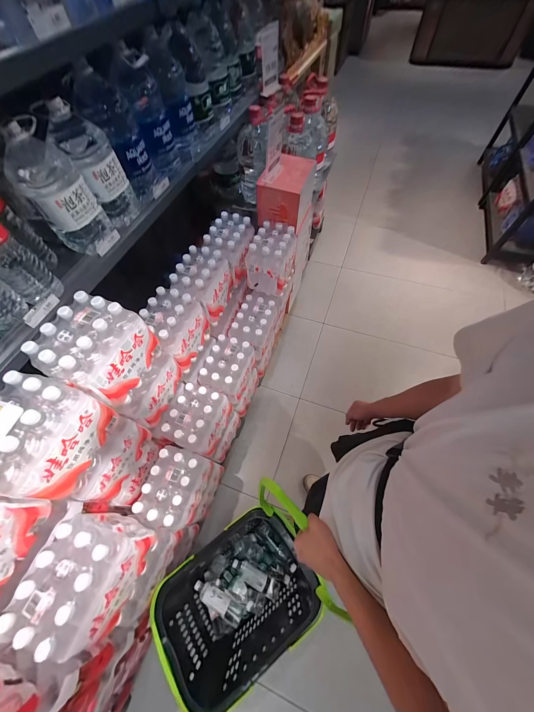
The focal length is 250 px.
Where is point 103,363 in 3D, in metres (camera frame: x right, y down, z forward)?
(-0.437, 0.021, 0.677)

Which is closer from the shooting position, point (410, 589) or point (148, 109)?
point (410, 589)

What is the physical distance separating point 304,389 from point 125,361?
3.729ft

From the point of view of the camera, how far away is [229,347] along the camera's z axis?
1.133 meters

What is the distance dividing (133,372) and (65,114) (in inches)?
26.69

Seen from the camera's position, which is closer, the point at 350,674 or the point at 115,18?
the point at 115,18

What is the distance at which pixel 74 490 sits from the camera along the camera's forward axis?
701 millimetres

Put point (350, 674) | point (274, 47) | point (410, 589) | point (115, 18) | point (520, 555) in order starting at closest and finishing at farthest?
point (520, 555) → point (410, 589) → point (115, 18) → point (350, 674) → point (274, 47)

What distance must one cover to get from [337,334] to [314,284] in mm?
559

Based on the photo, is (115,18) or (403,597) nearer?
(403,597)

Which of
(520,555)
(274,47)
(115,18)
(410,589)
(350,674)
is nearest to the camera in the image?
(520,555)

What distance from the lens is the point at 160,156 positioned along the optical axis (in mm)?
897

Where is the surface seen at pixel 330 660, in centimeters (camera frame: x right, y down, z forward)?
(27.0, 130.1, 108.4)

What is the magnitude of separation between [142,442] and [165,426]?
10.8 cm

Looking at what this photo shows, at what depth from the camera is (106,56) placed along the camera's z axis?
66.9cm

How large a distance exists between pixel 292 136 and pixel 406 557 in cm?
164.1

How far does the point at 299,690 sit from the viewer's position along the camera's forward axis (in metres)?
1.032

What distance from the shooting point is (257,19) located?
3.515 feet

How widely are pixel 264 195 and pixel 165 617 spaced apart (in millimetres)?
1683

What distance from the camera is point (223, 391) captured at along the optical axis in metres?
1.129

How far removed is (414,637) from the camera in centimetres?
25.0

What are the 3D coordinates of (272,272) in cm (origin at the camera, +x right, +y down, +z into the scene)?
(2.7, -37.8, 115.0)

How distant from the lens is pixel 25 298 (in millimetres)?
679
